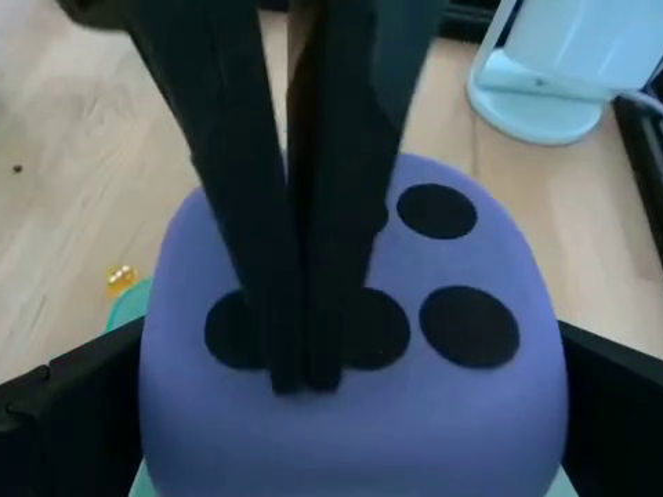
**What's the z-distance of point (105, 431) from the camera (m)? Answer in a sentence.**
The distance from the camera to point (105, 431) is 0.073 metres.

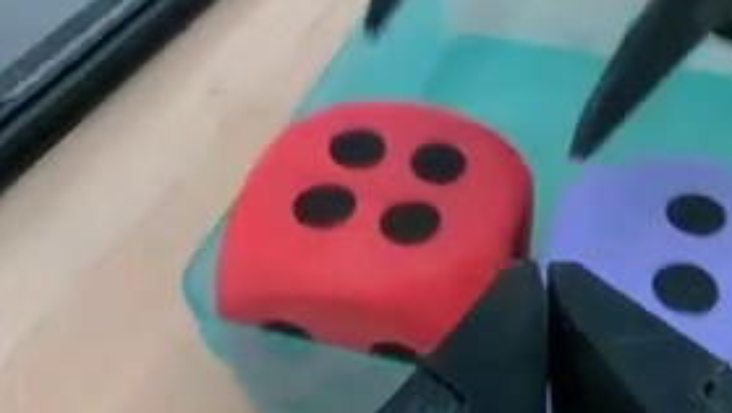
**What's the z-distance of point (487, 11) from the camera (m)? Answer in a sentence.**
The distance from the camera to point (487, 11) is 0.423 metres.

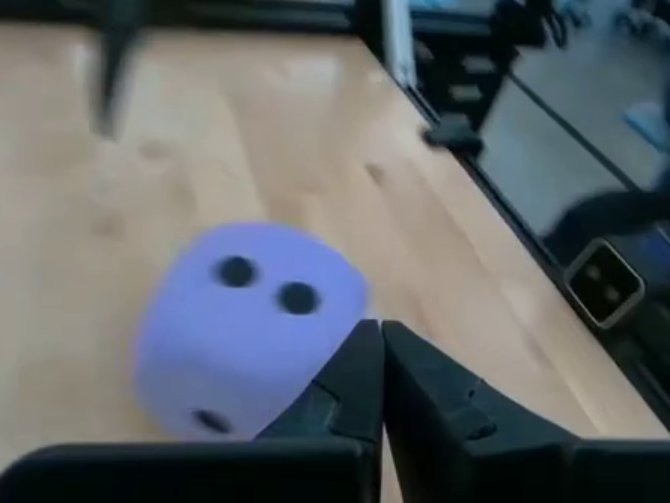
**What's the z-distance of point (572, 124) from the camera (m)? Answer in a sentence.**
The distance from the camera to point (572, 124) is 2.200 metres.

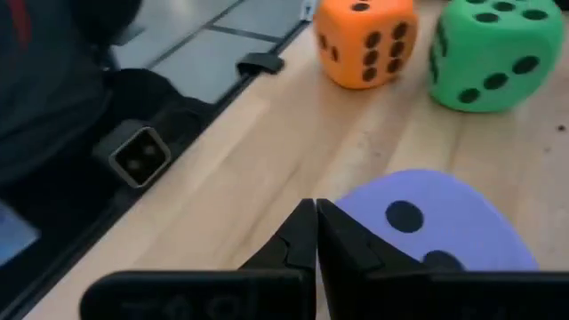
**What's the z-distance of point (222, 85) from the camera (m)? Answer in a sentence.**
The distance from the camera to point (222, 85) is 0.370 metres.

